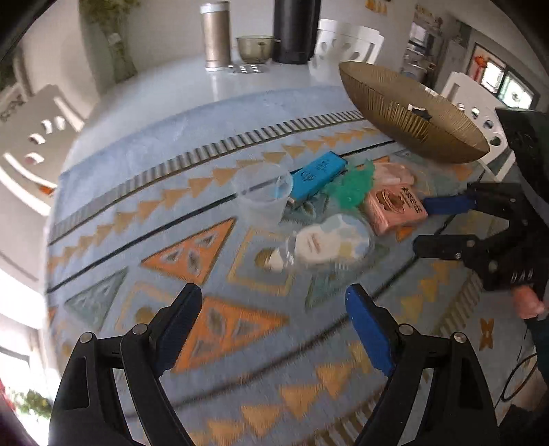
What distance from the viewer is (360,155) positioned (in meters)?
0.216

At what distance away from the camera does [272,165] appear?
0.147 m

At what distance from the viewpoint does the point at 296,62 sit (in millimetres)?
438

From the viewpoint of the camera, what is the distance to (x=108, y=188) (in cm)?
18.0

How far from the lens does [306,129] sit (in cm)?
23.8

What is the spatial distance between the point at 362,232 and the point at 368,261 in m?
0.024

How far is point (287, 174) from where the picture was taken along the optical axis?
0.470ft

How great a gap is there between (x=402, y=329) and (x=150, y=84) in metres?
0.639

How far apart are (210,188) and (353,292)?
0.471 ft

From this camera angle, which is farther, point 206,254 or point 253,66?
point 253,66

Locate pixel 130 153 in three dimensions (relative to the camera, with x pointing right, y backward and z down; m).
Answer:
(-0.180, -0.212, -0.096)

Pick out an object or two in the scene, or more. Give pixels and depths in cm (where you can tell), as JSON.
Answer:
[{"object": "pink printed box", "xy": [395, 207], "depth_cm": 15.2}, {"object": "clear round container", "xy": [330, 239]}, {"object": "clear plastic cup", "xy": [262, 192]}, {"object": "glass bowl", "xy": [255, 47]}, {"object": "blue box", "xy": [317, 174], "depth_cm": 17.7}, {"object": "dark bottle", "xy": [294, 31]}]

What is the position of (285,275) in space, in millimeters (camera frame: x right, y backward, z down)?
(9, -141, 31)

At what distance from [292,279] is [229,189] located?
0.313 feet

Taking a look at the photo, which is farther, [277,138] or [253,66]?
[253,66]

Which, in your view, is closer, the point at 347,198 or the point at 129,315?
the point at 129,315

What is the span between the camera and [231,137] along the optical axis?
224 millimetres

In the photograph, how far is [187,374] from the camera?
10.1 centimetres
